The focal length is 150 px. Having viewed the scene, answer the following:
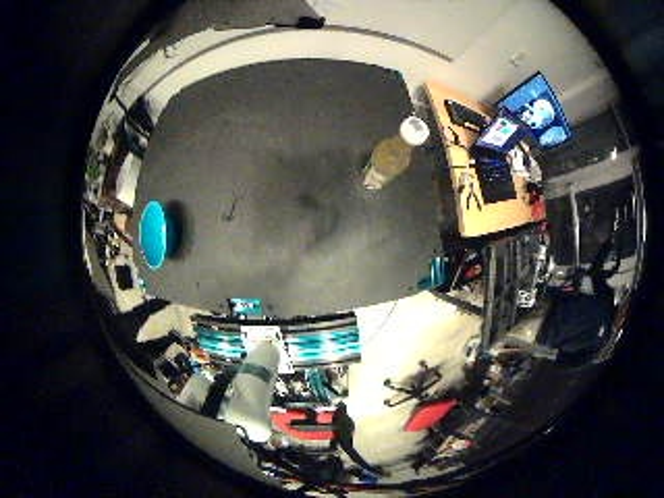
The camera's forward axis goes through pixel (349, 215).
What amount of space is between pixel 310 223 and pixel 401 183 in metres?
0.271

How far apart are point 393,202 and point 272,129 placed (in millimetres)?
403

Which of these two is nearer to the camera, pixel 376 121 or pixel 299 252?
pixel 299 252

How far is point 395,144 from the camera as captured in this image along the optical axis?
24.8 centimetres

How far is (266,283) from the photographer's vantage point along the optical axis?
0.323 m

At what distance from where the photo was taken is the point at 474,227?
1.614 ft

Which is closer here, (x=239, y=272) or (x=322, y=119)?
(x=239, y=272)

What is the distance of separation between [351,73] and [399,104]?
234 mm

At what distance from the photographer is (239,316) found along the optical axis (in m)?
0.443

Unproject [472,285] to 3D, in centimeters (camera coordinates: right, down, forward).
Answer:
(109.6, 70.7, 122.6)

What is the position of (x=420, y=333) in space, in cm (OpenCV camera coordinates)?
(55.3, 108.1, 113.3)

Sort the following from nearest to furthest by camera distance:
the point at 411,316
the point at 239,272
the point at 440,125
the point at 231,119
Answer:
the point at 239,272 < the point at 231,119 < the point at 440,125 < the point at 411,316

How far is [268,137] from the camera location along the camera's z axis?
38.3 cm

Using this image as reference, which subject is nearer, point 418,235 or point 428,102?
point 418,235

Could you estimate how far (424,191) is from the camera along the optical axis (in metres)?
0.453

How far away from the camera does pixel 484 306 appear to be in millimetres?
384

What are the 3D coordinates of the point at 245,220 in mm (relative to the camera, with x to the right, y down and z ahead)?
(-272, 22, 334)

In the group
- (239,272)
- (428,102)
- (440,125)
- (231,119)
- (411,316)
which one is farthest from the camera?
(411,316)

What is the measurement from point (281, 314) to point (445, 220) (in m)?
1.283

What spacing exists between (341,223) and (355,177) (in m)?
0.128

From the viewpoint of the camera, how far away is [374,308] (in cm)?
107.7

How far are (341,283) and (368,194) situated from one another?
0.774 ft

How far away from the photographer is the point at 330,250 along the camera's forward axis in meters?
0.371
